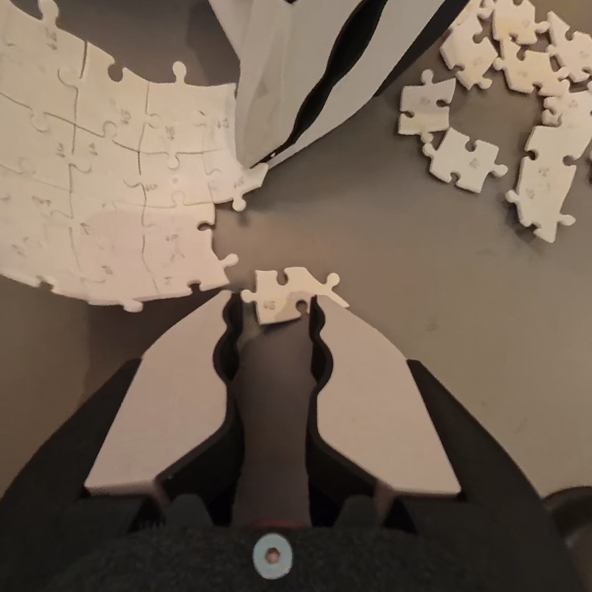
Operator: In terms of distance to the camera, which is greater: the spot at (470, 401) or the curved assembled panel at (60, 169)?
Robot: The spot at (470, 401)
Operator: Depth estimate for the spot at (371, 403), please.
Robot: 7.9 cm
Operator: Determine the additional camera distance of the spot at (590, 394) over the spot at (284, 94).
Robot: 3.6 cm
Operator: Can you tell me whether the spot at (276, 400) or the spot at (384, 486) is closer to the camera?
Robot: The spot at (384, 486)
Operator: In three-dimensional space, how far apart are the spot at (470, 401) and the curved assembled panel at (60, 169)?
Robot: 18.9 cm
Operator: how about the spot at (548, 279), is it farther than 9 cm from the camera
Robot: Yes
